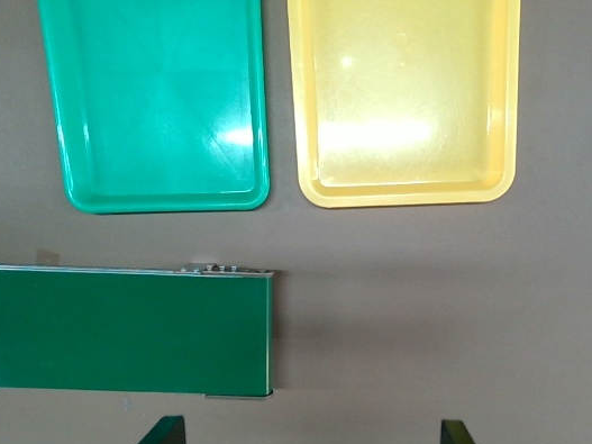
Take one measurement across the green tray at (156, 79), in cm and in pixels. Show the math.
Actual span ≈ 24.9 cm
Opposite edges: (54, 107), (263, 102)
Span in pixels = √((263 - 54)² + (107 - 102)²) = 209 px
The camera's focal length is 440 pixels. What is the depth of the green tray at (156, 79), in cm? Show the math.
Distance = focal length × actual span / span in pixels = 440 × 24.9 / 209 = 52.4 cm
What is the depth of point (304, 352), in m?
0.596
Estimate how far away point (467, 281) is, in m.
0.579
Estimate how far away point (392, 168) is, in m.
0.553
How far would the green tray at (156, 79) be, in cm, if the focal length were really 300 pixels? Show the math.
Distance = focal length × actual span / span in pixels = 300 × 24.9 / 209 = 35.7 cm
